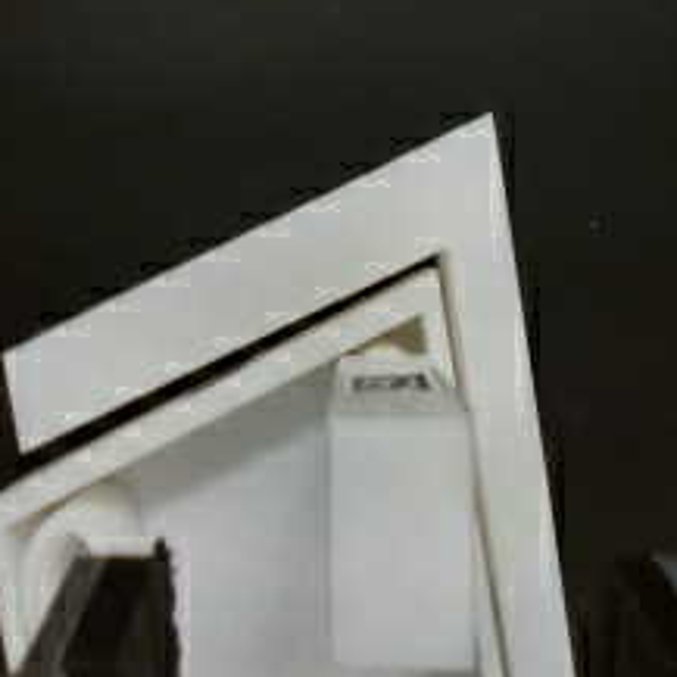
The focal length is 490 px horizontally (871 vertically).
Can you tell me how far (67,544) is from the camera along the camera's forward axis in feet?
0.598

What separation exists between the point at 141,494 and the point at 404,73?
13.7cm

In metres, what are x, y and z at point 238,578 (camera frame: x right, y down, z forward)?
(-0.039, 0.053, 0.195)

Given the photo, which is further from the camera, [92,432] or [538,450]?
[92,432]

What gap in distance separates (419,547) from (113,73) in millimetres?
161

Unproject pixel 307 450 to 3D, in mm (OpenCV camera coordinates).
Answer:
(-12, 25, 191)

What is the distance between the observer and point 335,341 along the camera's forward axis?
16.3cm

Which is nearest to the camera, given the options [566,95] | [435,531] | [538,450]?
[435,531]

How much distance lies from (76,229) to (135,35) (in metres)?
0.048

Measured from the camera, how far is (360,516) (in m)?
0.099

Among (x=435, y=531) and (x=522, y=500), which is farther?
(x=522, y=500)

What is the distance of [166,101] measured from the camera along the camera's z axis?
19.1 centimetres

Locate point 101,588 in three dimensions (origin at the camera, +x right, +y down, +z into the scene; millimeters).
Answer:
(-36, 21, 76)

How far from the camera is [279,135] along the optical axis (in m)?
0.190

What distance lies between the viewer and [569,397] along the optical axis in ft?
0.617

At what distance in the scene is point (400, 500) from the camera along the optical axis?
0.322 ft

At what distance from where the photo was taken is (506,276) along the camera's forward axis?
159mm

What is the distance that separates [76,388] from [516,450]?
14.7 centimetres

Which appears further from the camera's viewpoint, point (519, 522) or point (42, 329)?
point (42, 329)

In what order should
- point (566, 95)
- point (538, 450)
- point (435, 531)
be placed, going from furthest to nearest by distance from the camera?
point (566, 95), point (538, 450), point (435, 531)

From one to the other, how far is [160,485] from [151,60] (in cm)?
9.2

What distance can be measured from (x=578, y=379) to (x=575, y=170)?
0.045 metres

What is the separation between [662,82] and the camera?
18.2 cm
